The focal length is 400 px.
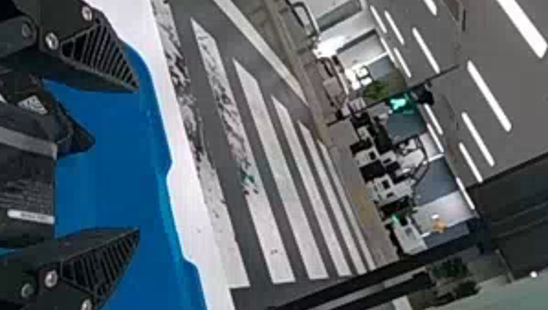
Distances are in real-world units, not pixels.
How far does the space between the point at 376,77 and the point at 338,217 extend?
13.043 ft

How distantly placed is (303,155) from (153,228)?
15.263ft

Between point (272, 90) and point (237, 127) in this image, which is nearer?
point (237, 127)

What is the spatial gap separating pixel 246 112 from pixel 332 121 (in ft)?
12.886

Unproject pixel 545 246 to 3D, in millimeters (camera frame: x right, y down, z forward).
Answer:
(890, 302, 1303)

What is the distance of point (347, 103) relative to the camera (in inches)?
315.85

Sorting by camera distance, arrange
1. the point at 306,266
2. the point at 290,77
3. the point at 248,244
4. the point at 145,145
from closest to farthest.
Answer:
the point at 145,145 < the point at 248,244 < the point at 306,266 < the point at 290,77

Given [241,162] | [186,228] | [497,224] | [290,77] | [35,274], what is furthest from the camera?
[290,77]

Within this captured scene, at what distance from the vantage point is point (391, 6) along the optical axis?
7.692m

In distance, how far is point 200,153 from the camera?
2.366m

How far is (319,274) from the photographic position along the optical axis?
3442 mm

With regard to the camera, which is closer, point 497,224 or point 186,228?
point 186,228

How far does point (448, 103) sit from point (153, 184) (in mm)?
8630

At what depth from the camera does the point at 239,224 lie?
2.420 metres

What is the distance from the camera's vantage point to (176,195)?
0.463 m

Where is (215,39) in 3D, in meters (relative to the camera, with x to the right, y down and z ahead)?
(-0.554, -1.088, 3.746)

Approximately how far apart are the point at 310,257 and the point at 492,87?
13.414 ft

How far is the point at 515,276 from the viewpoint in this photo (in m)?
1.344

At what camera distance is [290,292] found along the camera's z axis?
8.774 ft

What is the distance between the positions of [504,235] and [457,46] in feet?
18.737

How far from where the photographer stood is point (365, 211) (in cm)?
727.6

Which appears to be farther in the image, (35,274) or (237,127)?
(237,127)

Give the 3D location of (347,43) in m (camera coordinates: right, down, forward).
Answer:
(1.472, -2.256, 8.049)
